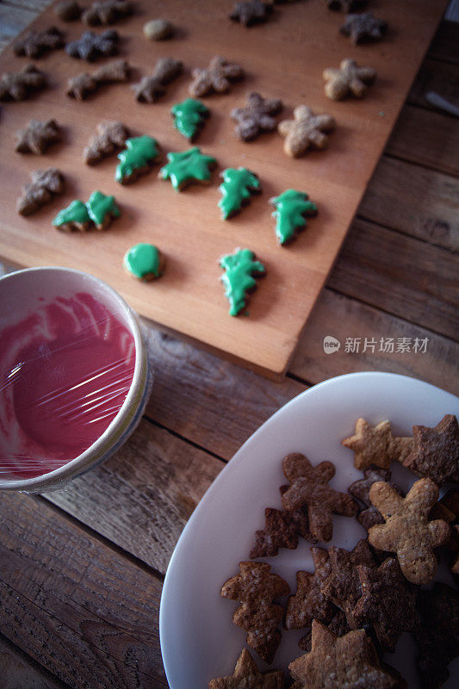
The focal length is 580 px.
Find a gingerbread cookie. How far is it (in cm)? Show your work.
Location: (409, 528)
Endpoints: (387, 483), (425, 583)
Span in pixels = √((425 - 387)² + (583 - 483)²) = 107 px
True span ≈ 6.3 cm
Distance = focal length × true span / span in pixels = 580 × 6.3 / 107 = 34.1 cm
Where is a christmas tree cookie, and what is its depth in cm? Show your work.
Location: (239, 277)
Endpoints: (233, 315), (244, 249)
Span in pixels = √((244 - 233)² + (315 - 249)²) = 67 px
True span ≈ 5.0 cm
Distance = focal length × true span / span in pixels = 580 × 5.0 / 67 = 43.3 cm
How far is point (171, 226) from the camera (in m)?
0.463
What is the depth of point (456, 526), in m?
0.344
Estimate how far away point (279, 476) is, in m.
0.369
